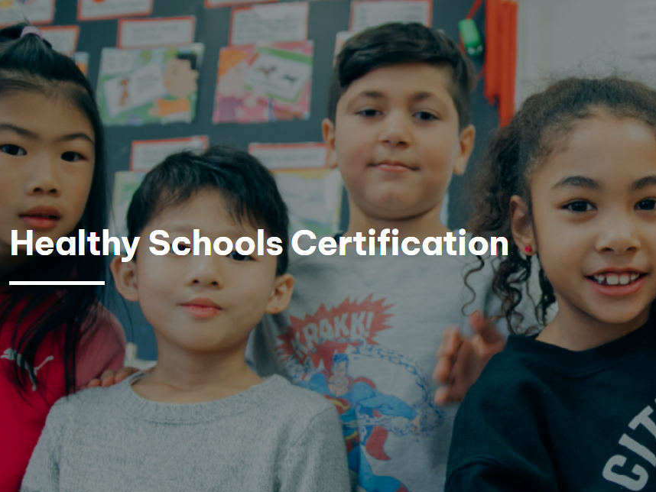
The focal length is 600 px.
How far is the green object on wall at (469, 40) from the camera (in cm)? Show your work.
Edges: (463, 19), (477, 56)
Real size: about 8.7 cm
Size in pixels = sqrt((477 - 463)^2 + (56 - 19)^2) = 40 px
Distance = focal length * real size / size in pixels = 600 * 8.7 / 40 = 130.5 cm
